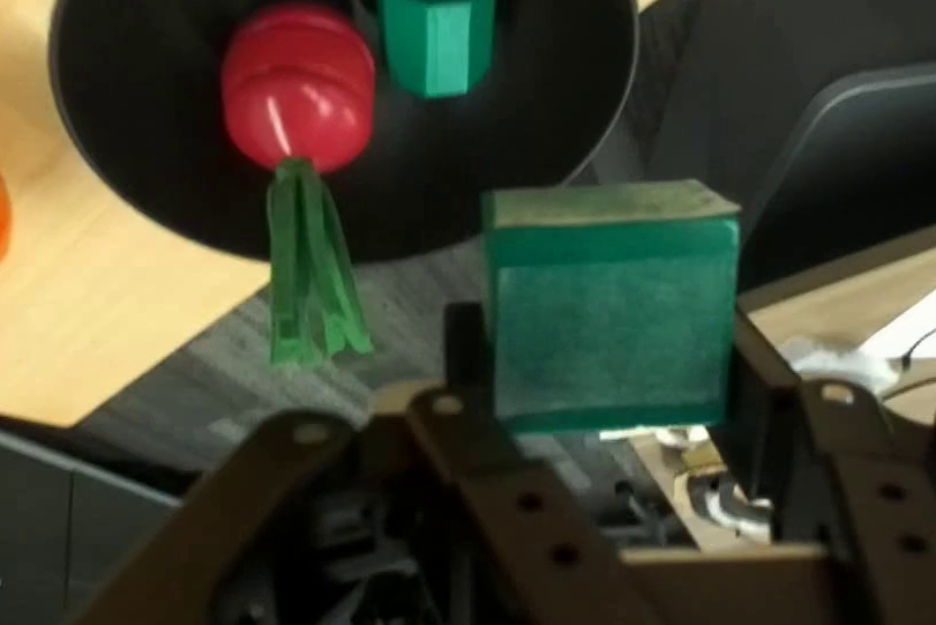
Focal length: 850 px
Measured from the camera, the closer of the teal block at pixel (x=612, y=320) and the radish-shaped toy at pixel (x=299, y=89) is the teal block.
The estimated width of the teal block at pixel (x=612, y=320) is 0.044 meters.
A string stretched from the radish-shaped toy at pixel (x=299, y=89) to the teal block at pixel (x=612, y=320) would measure 0.167 meters.
From where the picture was taken, the green block at pixel (x=435, y=24) is about 0.275 meters away.
